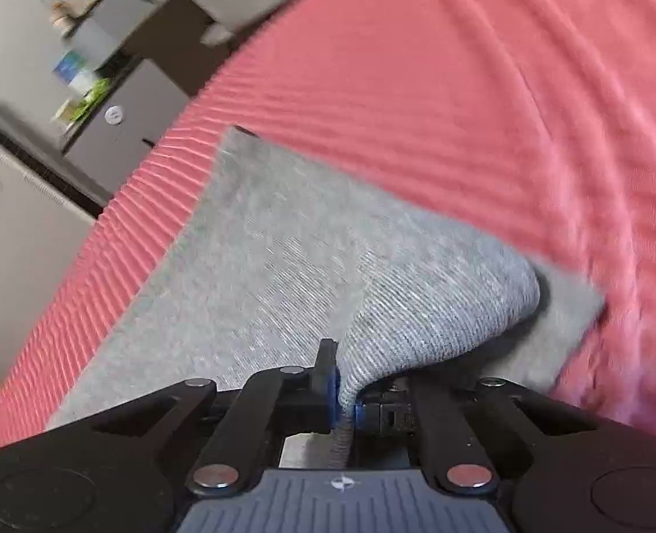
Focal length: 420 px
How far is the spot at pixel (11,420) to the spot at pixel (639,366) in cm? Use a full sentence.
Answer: The vector from the spot at pixel (11,420) to the spot at pixel (639,366) has a length of 59.5 cm.
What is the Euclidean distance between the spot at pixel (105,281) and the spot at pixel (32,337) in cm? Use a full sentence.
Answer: The spot at pixel (105,281) and the spot at pixel (32,337) sit about 21.2 cm from each other.
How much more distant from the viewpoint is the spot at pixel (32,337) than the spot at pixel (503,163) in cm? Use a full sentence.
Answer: Seen from the camera, the spot at pixel (32,337) lies further off than the spot at pixel (503,163) by about 29.3 cm.
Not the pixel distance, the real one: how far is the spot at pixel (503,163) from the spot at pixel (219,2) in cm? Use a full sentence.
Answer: Measured in 3D, the distance from the spot at pixel (503,163) to the spot at pixel (219,2) is 121.0 cm.
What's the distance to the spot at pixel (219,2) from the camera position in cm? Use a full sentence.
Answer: In this image, the depth of the spot at pixel (219,2) is roughly 106.9 cm.
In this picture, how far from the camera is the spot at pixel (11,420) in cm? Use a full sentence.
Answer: In this image, the depth of the spot at pixel (11,420) is roughly 40.6 cm.
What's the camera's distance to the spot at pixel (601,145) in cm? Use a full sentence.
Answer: The camera sees the spot at pixel (601,145) at a depth of 15.6 cm.
